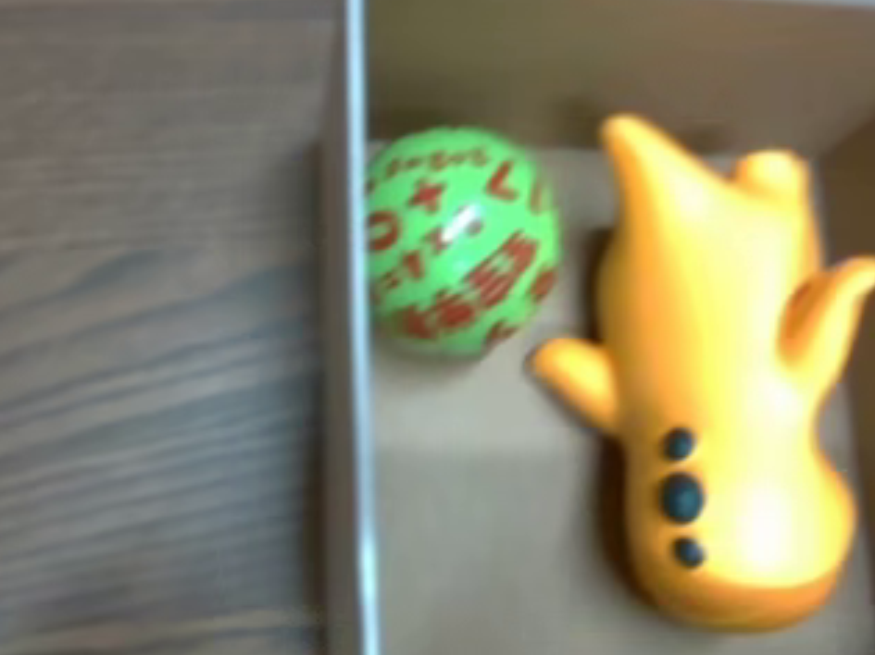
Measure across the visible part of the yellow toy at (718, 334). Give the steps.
Real size: about 13.4 cm
Edges: (657, 600), (760, 154)
Size in pixels = sqrt((760 - 657)^2 + (600 - 154)^2) = 458 px
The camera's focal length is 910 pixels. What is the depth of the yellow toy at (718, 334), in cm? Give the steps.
Depth = focal length * real size / size in pixels = 910 * 13.4 / 458 = 26.6 cm
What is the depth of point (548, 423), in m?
0.30
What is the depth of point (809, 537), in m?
0.24
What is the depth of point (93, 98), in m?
0.30
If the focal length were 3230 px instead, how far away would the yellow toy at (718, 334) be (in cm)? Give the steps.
Depth = focal length * real size / size in pixels = 3230 * 13.4 / 458 = 94.5 cm
